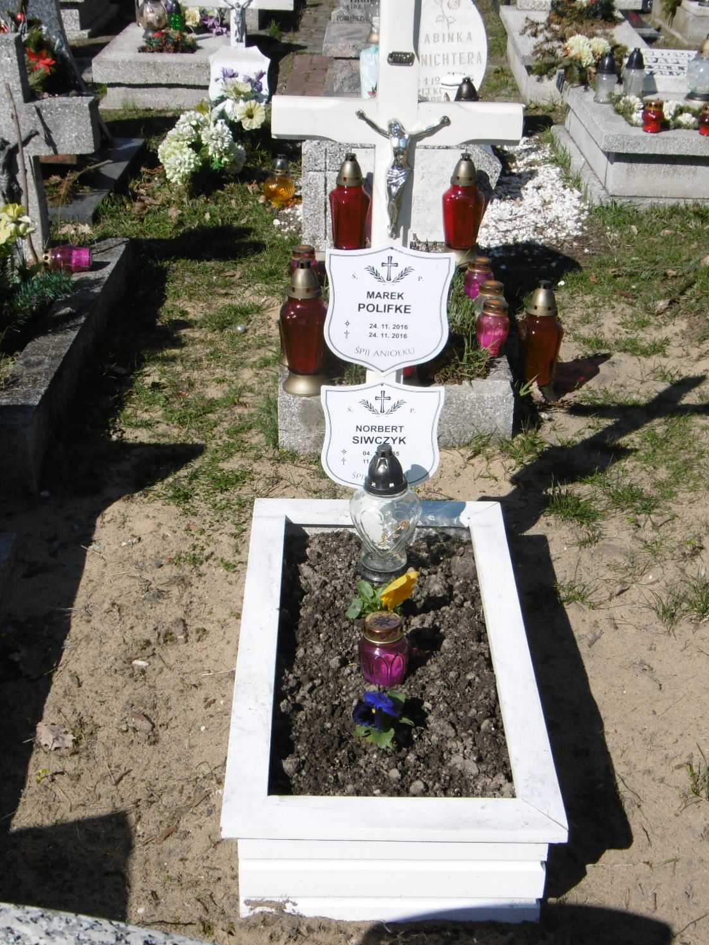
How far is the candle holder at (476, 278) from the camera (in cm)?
395.8
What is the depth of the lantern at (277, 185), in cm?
511.1
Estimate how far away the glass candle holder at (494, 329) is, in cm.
360.8
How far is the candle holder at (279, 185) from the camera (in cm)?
511.1
